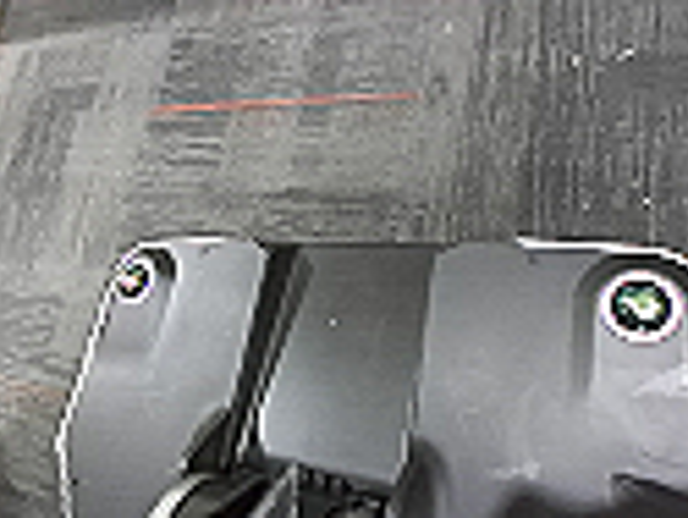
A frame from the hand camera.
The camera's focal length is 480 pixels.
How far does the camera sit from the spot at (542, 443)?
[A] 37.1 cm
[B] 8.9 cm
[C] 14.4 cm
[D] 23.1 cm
A
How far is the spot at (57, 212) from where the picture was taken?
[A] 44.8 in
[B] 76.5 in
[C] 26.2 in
A
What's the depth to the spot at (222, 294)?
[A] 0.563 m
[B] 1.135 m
A
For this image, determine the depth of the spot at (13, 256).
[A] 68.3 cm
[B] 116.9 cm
B
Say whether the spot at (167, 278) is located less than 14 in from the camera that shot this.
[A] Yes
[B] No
B
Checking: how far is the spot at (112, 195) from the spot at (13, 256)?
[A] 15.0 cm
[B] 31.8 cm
B
